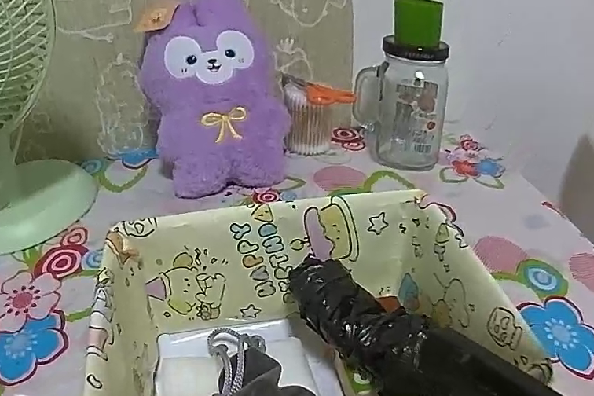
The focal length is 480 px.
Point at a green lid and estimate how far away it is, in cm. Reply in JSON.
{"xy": [418, 23], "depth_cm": 41.9}
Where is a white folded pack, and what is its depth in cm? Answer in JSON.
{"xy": [181, 364], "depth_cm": 30.2}
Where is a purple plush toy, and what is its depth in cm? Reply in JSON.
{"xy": [221, 94], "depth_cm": 45.0}
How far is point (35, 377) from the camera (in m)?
0.314
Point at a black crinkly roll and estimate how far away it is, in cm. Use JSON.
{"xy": [346, 313], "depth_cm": 25.9}
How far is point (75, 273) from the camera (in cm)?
40.5
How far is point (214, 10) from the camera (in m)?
0.472
